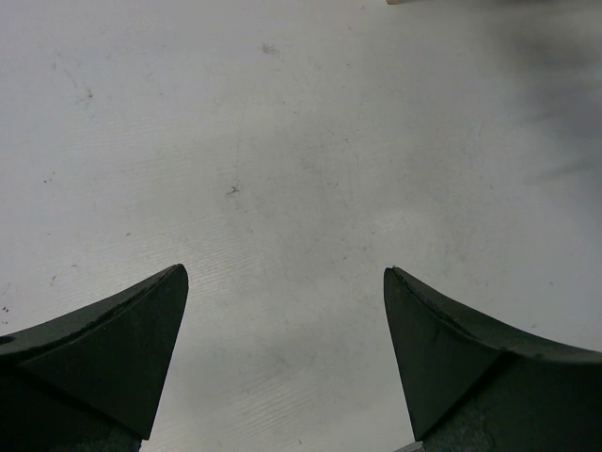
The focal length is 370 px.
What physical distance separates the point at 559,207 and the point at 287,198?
345 millimetres

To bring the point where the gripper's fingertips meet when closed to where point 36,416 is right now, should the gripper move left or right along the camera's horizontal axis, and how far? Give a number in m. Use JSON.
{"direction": "left", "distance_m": 0.042}

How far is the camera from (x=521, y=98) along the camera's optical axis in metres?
0.479

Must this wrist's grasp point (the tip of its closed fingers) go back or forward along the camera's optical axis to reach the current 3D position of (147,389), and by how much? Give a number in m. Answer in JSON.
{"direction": "back", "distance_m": 0.039}

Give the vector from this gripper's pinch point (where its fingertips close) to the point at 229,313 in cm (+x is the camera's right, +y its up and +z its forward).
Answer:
(-6.0, -6.0, 19.6)

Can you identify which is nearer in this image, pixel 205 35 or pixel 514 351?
pixel 514 351

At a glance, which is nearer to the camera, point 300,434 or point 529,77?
point 300,434

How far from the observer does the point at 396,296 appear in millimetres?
131

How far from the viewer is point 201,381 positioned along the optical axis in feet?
1.079

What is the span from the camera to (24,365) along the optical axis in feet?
0.203

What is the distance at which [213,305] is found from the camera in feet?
1.130

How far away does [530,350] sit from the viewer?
0.068 metres

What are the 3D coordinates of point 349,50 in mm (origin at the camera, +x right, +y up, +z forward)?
(60, 213, 436)

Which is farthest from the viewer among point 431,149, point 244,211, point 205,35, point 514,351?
point 431,149

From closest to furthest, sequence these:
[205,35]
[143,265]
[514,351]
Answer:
[514,351] < [143,265] < [205,35]

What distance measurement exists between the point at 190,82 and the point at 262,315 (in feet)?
0.822

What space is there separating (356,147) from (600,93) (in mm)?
387

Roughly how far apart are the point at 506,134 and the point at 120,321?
1.641 feet

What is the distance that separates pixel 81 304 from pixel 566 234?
0.539 m

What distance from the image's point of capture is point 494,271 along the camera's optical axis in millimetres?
417

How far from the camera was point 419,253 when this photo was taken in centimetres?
40.1

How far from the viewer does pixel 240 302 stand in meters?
0.350

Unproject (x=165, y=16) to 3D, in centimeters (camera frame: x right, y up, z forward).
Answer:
(-14.4, 22.9, 39.3)

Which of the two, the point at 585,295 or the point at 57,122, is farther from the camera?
the point at 585,295

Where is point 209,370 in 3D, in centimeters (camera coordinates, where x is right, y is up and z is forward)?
(-8.1, -12.6, 33.2)

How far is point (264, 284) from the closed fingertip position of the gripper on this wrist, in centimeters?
21.4

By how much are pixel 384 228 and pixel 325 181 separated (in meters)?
0.080
